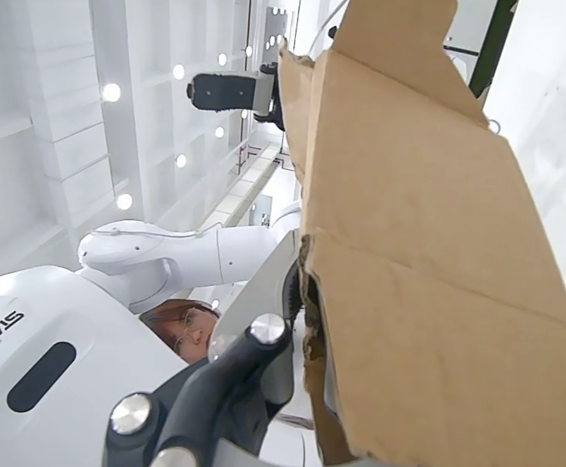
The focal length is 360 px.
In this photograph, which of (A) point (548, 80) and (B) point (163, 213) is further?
(B) point (163, 213)

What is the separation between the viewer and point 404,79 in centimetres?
11.3

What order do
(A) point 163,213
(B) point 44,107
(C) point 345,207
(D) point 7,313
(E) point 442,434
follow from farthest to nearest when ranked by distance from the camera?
(A) point 163,213 > (B) point 44,107 > (D) point 7,313 > (C) point 345,207 > (E) point 442,434

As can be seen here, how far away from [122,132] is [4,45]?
1.418m

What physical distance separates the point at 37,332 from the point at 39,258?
456.0 cm

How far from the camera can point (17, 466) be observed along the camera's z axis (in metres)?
0.292

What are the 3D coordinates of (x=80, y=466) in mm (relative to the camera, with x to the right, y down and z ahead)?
(-170, 195, 313)

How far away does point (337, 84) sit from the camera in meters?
0.104

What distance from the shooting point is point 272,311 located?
9.2 centimetres

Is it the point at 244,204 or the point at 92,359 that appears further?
the point at 244,204

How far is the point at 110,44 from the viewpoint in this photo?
4.383 metres

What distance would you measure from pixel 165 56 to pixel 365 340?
5711 mm

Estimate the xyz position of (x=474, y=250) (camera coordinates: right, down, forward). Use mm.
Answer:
(45, 4, 81)

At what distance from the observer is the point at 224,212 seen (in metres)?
6.464

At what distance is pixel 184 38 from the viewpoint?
5221 millimetres

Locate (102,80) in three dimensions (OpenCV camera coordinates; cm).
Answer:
(-223.6, -190.7, 457.8)

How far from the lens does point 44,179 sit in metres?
4.236

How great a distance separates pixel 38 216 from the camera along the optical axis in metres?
4.271

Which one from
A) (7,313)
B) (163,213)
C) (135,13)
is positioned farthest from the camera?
(163,213)

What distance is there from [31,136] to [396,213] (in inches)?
193.68

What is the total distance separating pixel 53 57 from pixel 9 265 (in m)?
2.207

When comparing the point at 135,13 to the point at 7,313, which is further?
the point at 135,13
